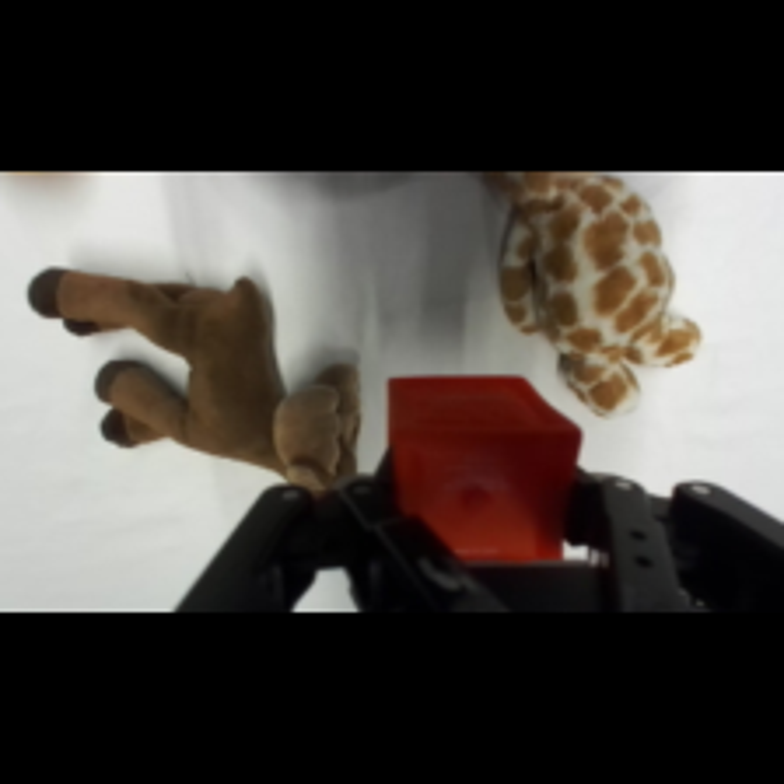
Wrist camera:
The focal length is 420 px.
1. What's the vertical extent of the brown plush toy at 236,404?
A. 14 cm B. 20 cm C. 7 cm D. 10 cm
C
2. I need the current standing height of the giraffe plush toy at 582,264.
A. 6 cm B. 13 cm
A
